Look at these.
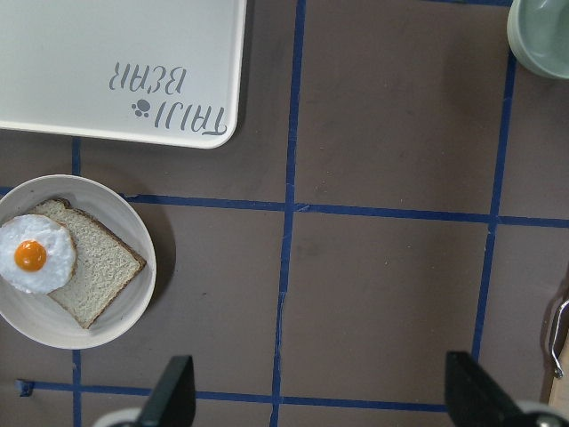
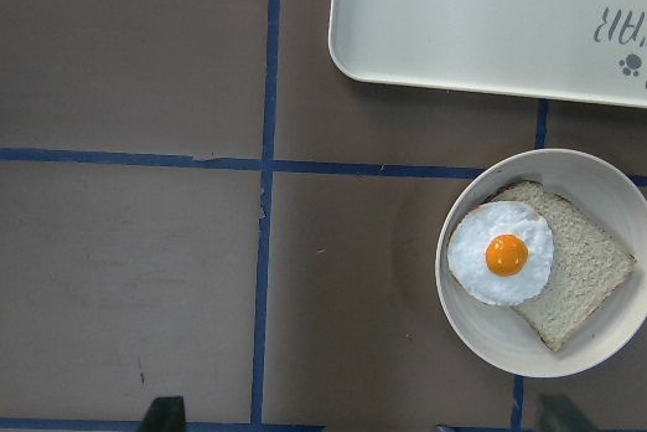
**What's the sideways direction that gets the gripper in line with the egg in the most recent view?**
Right

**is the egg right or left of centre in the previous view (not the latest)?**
Left

